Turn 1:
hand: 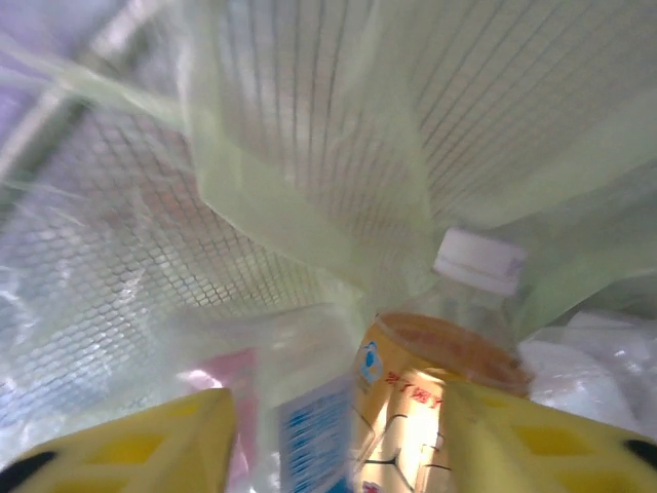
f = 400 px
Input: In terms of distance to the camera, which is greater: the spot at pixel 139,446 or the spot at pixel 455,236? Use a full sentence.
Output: Of the spot at pixel 139,446 and the spot at pixel 455,236, the more remote from the camera is the spot at pixel 455,236.
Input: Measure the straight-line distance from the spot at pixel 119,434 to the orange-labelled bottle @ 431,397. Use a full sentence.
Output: Between the spot at pixel 119,434 and the orange-labelled bottle @ 431,397, the distance is 9 cm.
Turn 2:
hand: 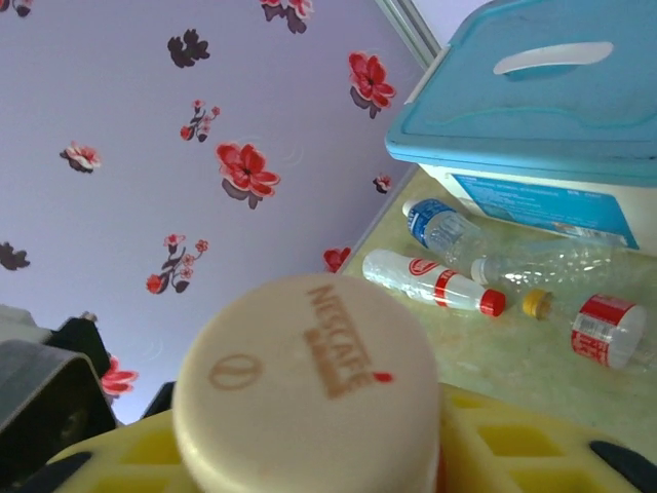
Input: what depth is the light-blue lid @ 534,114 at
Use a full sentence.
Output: In camera coordinates, the light-blue lid @ 534,114 has a depth of 35 cm.
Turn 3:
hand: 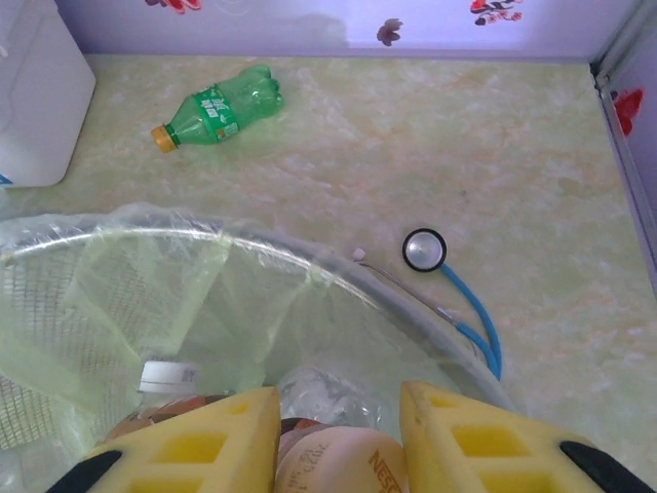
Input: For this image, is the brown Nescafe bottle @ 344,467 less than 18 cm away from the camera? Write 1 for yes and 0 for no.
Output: 1
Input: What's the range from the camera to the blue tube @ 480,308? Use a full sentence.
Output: From the lens, the blue tube @ 480,308 is about 40 cm away.
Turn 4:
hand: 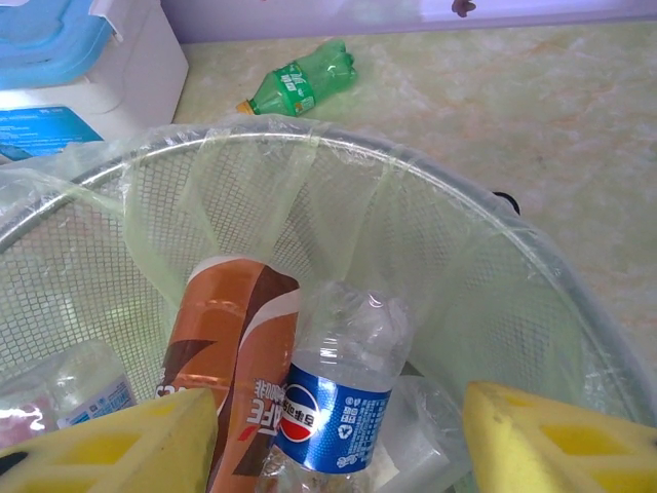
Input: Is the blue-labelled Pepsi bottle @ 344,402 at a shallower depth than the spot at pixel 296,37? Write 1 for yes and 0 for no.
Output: 1
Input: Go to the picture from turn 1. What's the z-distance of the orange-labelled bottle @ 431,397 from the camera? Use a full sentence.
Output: The camera depth at the orange-labelled bottle @ 431,397 is 13 cm.
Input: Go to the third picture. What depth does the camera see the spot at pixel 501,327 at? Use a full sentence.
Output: The image puts the spot at pixel 501,327 at a depth of 40 cm.
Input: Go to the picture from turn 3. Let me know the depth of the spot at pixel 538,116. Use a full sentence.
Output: Seen from the camera, the spot at pixel 538,116 lies at a depth of 51 cm.
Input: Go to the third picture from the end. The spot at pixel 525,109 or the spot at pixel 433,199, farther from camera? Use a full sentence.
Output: Of the spot at pixel 525,109 and the spot at pixel 433,199, the more remote from the camera is the spot at pixel 433,199.
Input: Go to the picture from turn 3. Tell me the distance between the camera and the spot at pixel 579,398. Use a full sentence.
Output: The image puts the spot at pixel 579,398 at a depth of 37 cm.
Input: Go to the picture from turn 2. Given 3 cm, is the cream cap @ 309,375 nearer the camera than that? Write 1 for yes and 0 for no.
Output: 0
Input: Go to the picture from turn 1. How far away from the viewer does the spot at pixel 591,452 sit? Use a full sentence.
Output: The image puts the spot at pixel 591,452 at a depth of 6 cm.
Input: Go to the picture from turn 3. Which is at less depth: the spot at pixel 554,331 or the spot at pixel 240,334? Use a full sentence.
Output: Looking at the spot at pixel 554,331 and the spot at pixel 240,334, the camera sits closer to the spot at pixel 240,334.
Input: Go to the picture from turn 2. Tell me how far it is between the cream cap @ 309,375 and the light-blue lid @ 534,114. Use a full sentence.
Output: The estimated distance from the light-blue lid @ 534,114 to the cream cap @ 309,375 is 37 cm.
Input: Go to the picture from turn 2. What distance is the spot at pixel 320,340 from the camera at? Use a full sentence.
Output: The camera is separated from the spot at pixel 320,340 by 7 cm.
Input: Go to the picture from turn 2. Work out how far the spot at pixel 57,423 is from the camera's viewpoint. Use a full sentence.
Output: Along the camera's viewing axis, the spot at pixel 57,423 is 11 cm out.
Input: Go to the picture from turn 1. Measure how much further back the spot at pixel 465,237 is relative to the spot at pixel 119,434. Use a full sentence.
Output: The depth of the spot at pixel 465,237 minus the depth of the spot at pixel 119,434 comes out to 7 cm.
